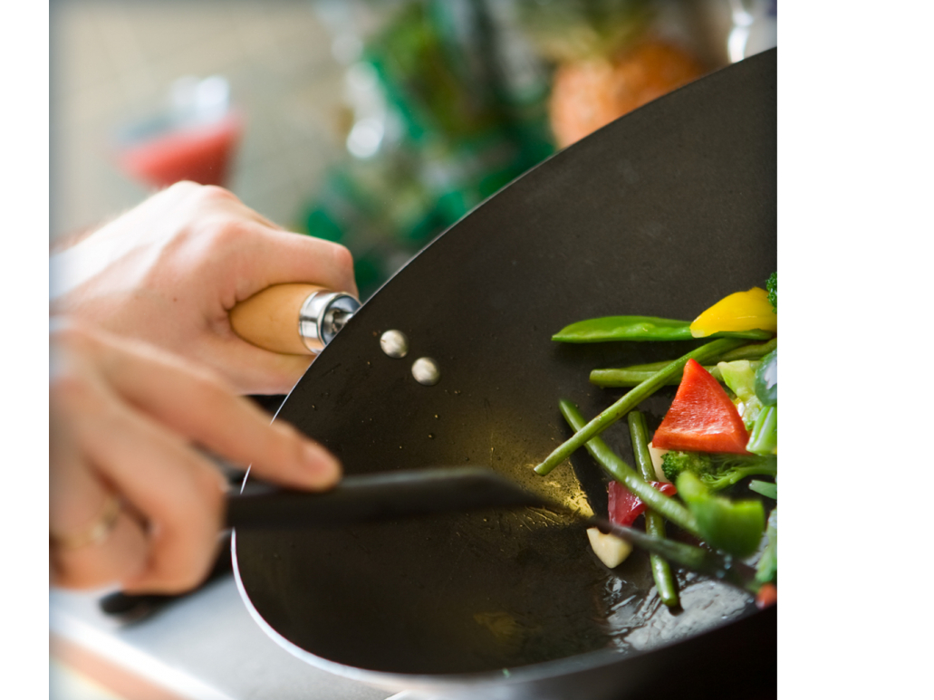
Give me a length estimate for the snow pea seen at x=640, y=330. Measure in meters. approximately 0.084 m
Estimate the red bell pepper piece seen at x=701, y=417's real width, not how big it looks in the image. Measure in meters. approximately 0.031 m
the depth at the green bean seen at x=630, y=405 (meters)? approximately 0.505 m
